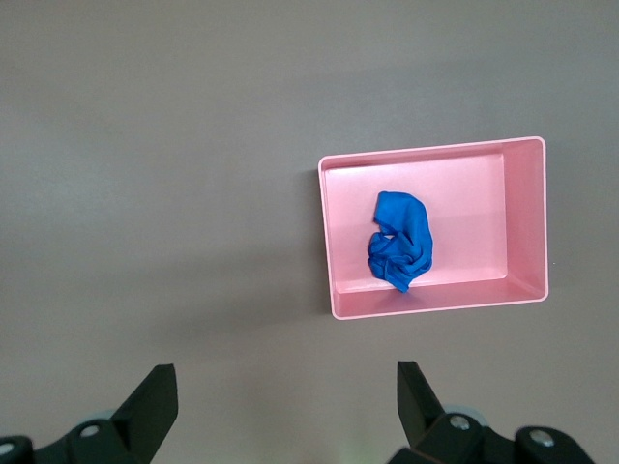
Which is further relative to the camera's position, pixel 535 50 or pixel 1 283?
pixel 1 283

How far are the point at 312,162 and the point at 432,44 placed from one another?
0.27m

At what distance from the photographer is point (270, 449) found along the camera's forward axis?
2.291 ft

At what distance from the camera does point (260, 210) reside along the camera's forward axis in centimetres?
63.7

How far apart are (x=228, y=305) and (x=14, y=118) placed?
0.48m

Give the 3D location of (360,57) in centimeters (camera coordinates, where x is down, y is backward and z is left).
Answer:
(-28.3, -59.9, -7.8)

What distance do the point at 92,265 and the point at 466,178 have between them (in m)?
0.66

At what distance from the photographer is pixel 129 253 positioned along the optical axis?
65.2cm

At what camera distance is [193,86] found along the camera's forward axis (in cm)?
61.1

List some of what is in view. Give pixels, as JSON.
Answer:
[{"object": "bin", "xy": [330, 242]}]

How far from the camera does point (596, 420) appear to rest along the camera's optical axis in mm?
677

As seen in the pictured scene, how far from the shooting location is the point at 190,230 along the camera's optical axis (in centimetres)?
64.4

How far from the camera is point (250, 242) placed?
25.38 inches

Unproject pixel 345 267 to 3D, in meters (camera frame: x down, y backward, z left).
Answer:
(0.059, -0.650, -0.059)

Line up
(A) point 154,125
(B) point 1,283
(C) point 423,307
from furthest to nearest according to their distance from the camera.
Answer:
(B) point 1,283 > (A) point 154,125 > (C) point 423,307

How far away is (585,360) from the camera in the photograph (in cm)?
66.1

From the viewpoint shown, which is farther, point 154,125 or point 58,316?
point 58,316

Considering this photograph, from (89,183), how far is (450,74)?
2.063 ft
